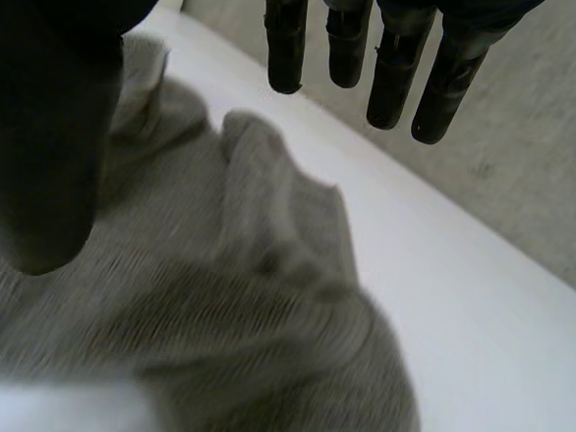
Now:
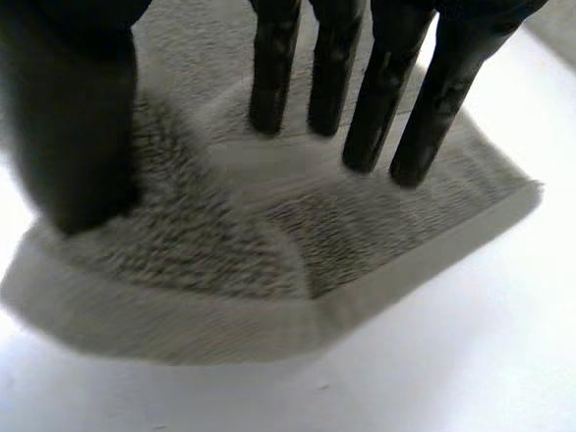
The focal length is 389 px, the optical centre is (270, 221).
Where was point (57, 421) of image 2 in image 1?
out of view
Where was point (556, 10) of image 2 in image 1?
[429, 160]
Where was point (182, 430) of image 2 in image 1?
out of view
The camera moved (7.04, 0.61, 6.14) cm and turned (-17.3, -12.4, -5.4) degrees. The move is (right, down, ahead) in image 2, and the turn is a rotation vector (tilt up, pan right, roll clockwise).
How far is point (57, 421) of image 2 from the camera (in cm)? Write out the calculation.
Match in image 1: out of view, so can't triangulate
Estimated depth ≈ 11.9 cm
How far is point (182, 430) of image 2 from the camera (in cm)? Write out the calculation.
Match in image 1: out of view, so can't triangulate
Estimated depth ≈ 12.9 cm
